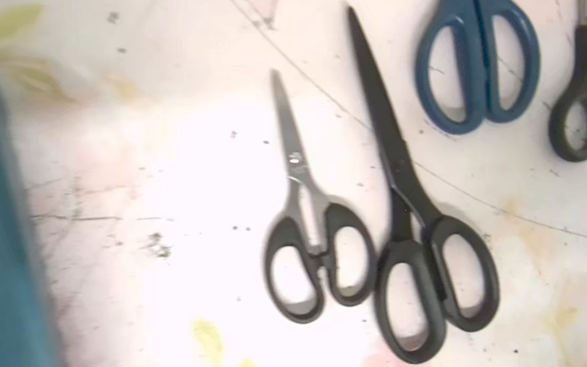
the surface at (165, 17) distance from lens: 7.8 in
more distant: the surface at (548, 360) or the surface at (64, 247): the surface at (548, 360)
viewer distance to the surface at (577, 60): 10.5 in
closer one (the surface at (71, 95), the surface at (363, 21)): the surface at (71, 95)
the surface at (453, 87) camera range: 9.7 in
